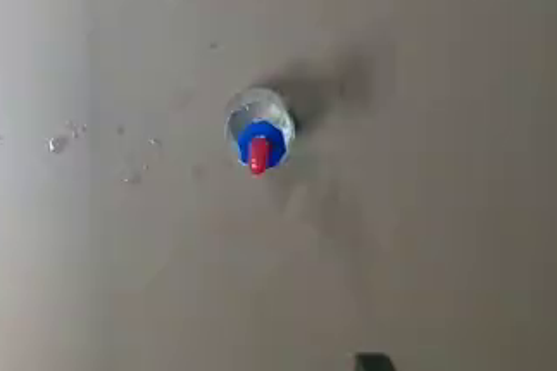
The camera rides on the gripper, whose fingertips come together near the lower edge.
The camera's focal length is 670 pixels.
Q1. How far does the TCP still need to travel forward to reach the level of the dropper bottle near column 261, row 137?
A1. 32.6 cm.

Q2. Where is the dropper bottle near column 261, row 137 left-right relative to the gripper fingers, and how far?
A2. 5.2 cm to the right.

